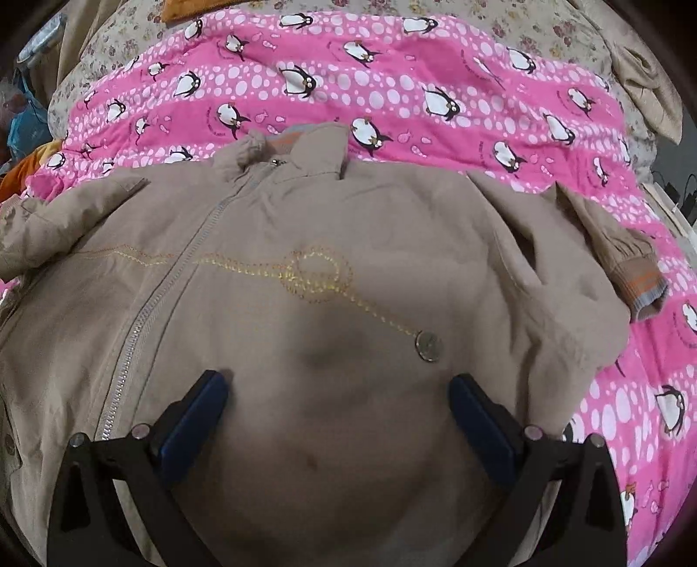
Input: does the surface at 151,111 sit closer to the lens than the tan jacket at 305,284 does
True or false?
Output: false
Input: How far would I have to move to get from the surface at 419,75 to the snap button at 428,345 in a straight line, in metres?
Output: 0.346
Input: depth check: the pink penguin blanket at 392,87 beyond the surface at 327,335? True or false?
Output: true
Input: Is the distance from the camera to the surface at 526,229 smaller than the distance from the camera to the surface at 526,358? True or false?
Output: false
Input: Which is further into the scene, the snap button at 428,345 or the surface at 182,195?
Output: surface at 182,195
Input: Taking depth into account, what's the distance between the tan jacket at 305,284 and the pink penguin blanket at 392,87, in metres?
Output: 0.300
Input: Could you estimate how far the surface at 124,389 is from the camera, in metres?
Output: 0.093
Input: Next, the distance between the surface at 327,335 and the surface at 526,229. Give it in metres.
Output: 0.138
